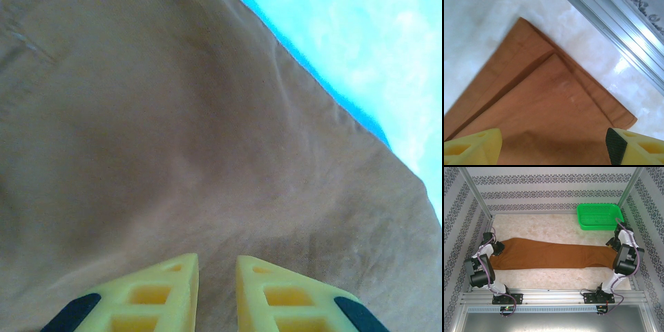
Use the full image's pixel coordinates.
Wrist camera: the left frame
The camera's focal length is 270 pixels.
[request] fingertips to the rust-brown cloth at pixel 173,138, forward component along the gripper's pointing direction only in cm? Digits only.
[reply] 5.5
[request] Which way is the rust-brown cloth at pixel 173,138, left or right of the gripper jaws?
[reply] left
[request] In the eye-in-hand camera, how far vertically is the rust-brown cloth at pixel 173,138 from the gripper's approach line in cm?
[reply] 2.7 up
